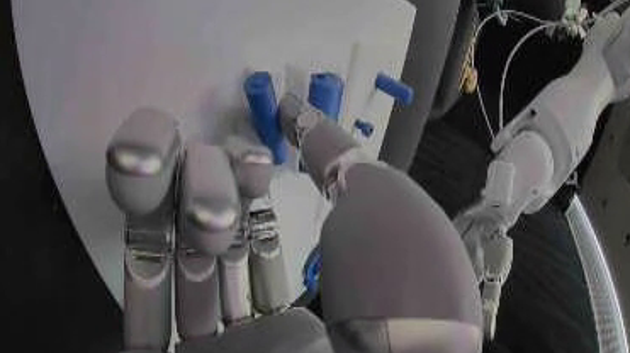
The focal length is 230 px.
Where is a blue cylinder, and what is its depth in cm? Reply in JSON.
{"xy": [325, 87], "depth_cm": 13.4}
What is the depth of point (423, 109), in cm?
52.2
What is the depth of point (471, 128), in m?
2.066
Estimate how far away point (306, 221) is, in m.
0.264
